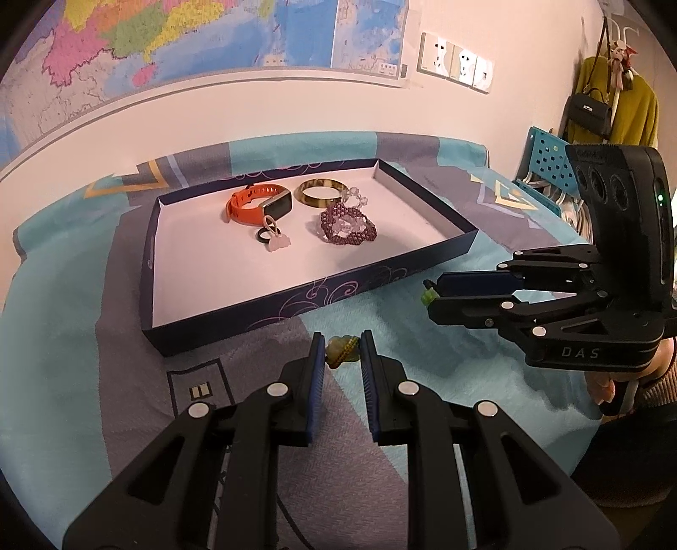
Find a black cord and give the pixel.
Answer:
(427,296)

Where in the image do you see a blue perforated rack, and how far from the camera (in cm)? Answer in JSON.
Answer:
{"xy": [546, 156], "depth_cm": 61.5}

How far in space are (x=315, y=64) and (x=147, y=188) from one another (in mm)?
308

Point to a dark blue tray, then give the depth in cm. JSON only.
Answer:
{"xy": [381, 279], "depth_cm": 20.1}

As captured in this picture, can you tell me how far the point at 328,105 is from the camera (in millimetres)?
357

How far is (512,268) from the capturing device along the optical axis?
150 millimetres

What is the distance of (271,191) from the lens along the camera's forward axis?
285 millimetres

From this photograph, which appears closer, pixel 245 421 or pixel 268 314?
pixel 245 421

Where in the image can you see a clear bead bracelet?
[358,195]

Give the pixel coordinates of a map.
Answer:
[169,38]

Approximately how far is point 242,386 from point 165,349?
0.057 meters

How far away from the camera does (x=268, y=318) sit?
167mm

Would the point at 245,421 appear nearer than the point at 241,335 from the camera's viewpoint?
Yes

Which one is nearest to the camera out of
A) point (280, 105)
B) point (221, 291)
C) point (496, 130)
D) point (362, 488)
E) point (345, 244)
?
point (362, 488)

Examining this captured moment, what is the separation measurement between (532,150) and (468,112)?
1.362 ft

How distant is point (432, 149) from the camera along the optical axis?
19.12 inches

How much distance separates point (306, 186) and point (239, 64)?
0.697 ft

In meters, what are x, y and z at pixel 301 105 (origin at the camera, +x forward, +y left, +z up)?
(0.340, 0.061, 0.260)

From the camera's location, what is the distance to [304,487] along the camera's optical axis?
0.101m

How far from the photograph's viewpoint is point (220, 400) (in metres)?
0.130

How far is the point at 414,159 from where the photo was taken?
0.481m

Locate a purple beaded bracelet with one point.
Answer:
(347, 222)

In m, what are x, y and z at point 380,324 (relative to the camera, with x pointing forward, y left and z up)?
(0.184, -0.029, -0.037)
